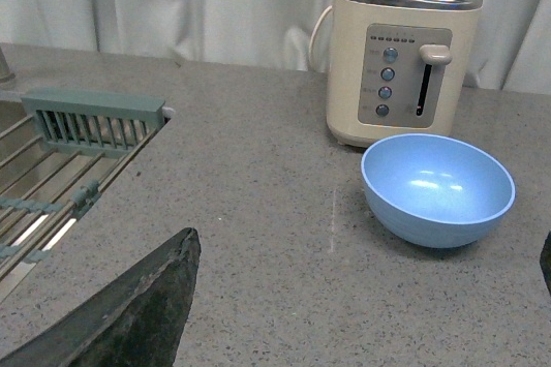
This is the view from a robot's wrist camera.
Question for the scene: gripper goes 30 inches ahead in its facing direction — is the cream two-slot toaster @ 403,68 still beyond it? No.
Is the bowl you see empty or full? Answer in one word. Empty
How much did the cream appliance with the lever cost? Can't tell from the photo
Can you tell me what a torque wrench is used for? Tightening bolts to a set torque
Sideways distance, fingertips to the blue bowl @ 438,190? Answer in a sentence. I need to move sideways to line up with the blue bowl @ 438,190, and the move is 4.1 inches right.
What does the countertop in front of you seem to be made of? It looks like speckled stone or a stone-patterned laminate.
In this picture, the cream two-slot toaster @ 403,68 is left of the gripper or right? Answer in a sentence. Aligning the TCP with the cream two-slot toaster @ 403,68 requires a shift to the right.
